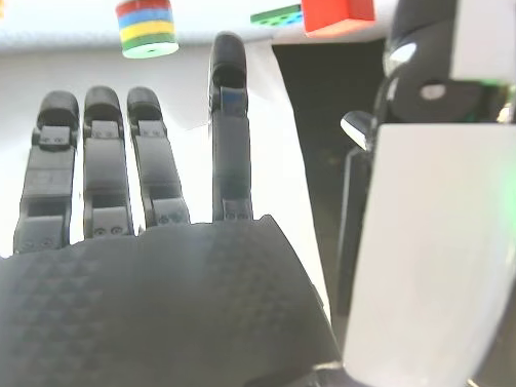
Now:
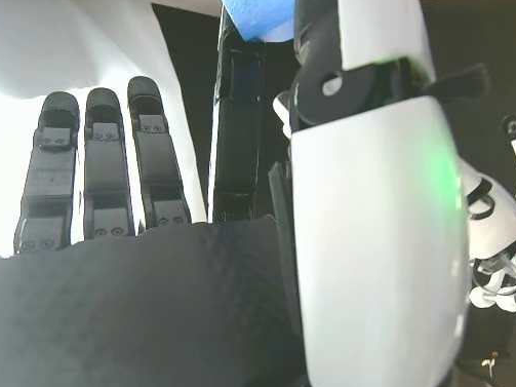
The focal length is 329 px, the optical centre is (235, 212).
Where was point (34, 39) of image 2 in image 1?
[190, 88]
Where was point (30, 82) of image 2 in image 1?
[188, 119]
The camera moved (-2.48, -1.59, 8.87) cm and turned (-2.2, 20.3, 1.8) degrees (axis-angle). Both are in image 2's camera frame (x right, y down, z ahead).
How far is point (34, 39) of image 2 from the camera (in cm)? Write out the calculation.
Match in image 1: (190, 88)
Lens distortion: too large to triangulate
Depth ≈ 29.9 cm
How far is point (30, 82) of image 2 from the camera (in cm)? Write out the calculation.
Match in image 1: (188, 119)
Lens distortion: too large to triangulate
Depth ≈ 29.0 cm
